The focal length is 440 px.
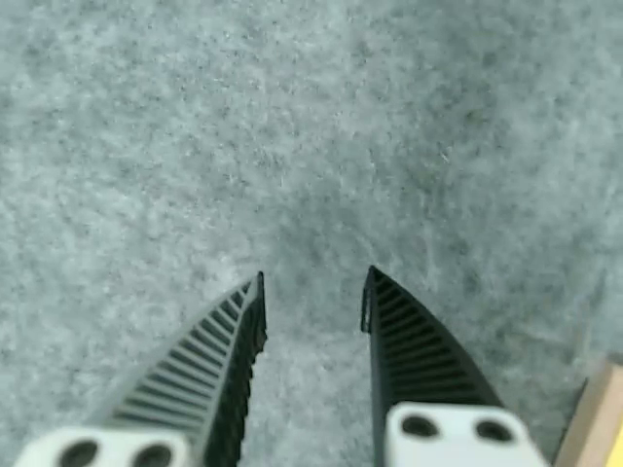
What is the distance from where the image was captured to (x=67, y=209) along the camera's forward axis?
134 millimetres

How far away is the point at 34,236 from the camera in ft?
0.44

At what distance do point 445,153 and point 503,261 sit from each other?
0.04m

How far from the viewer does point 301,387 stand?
0.15m

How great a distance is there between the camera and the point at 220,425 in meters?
0.08

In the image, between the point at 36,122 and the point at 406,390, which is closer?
the point at 406,390

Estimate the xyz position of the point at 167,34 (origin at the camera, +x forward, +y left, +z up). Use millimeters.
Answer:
(132, 42, 60)

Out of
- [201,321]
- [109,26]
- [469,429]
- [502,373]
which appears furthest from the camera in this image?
[502,373]

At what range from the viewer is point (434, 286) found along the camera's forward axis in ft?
0.48

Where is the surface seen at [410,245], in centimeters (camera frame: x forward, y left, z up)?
(14.4, -3.3, -0.3)

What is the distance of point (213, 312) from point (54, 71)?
0.09 meters

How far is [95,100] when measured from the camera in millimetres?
132

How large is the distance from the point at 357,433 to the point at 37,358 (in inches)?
4.22

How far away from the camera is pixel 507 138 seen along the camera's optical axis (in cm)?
14.4

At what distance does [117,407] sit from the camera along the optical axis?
0.08 meters

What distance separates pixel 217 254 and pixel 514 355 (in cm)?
10.6

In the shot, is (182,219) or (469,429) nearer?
(469,429)

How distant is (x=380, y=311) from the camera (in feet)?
0.36

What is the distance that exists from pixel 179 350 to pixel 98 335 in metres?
0.06

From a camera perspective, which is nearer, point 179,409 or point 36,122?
point 179,409

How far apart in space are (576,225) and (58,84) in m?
0.17

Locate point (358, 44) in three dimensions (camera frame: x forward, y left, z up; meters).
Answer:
(0.137, -0.015, 0.060)

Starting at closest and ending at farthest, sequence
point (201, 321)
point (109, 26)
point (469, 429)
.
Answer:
1. point (469, 429)
2. point (201, 321)
3. point (109, 26)
